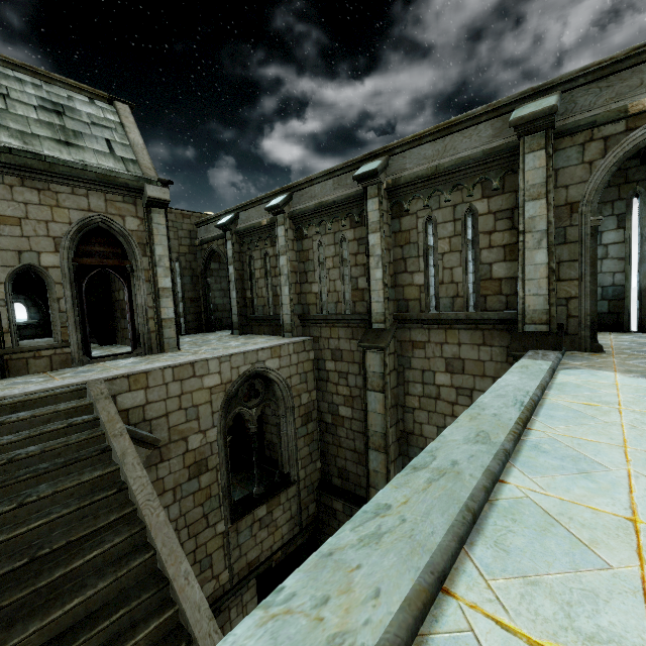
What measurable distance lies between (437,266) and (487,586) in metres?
7.53

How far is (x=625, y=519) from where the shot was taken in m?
1.82

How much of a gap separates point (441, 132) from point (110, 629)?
10.5 m

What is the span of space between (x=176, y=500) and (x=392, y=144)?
1030 cm

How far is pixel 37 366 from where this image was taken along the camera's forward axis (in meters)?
7.45

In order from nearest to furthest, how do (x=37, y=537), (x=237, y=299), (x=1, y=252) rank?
(x=37, y=537), (x=1, y=252), (x=237, y=299)

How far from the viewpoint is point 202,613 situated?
13.9 ft

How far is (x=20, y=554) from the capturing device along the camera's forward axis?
4.15m

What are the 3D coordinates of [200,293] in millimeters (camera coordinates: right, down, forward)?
(-5867, -1425, 15453)

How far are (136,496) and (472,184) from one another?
897 centimetres

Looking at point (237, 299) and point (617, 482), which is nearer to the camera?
point (617, 482)

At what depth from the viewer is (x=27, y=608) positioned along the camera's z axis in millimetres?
3863

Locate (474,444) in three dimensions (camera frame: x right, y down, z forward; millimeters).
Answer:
(1230, 985, 2615)

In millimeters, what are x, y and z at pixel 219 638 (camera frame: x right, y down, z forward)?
(-1315, 4009, 4105)

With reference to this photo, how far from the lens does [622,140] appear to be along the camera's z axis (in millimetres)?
5582

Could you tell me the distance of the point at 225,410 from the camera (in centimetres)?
864

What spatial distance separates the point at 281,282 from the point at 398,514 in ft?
33.1

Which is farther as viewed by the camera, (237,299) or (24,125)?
(237,299)

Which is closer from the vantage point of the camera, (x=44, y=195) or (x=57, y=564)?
(x=57, y=564)

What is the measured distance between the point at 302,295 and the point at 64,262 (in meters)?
6.59

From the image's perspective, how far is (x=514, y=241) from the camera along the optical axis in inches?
277

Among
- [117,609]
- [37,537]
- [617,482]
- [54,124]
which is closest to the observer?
[617,482]

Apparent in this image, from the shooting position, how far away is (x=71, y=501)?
4844mm
